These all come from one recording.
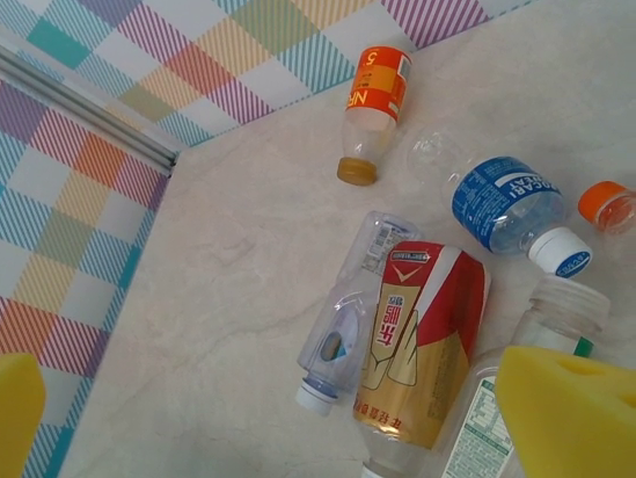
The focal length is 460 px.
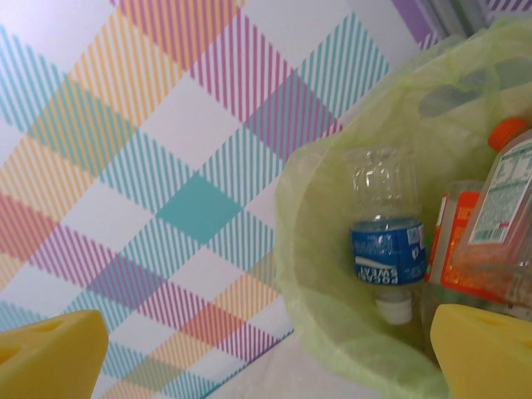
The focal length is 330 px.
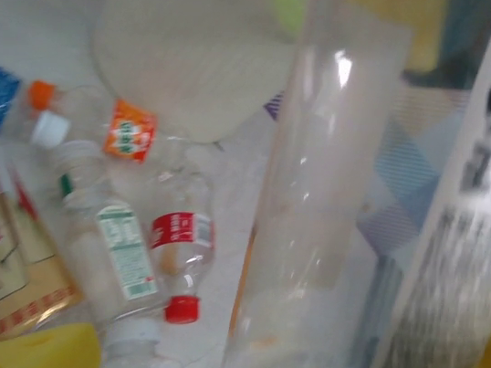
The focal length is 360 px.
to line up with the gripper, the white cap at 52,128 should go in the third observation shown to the right.
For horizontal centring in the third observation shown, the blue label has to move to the right.
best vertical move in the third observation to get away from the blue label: down
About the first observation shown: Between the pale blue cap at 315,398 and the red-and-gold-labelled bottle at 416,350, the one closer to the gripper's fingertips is the red-and-gold-labelled bottle.
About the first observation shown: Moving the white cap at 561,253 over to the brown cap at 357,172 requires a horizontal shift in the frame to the left.
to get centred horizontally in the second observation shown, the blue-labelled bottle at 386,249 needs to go left.
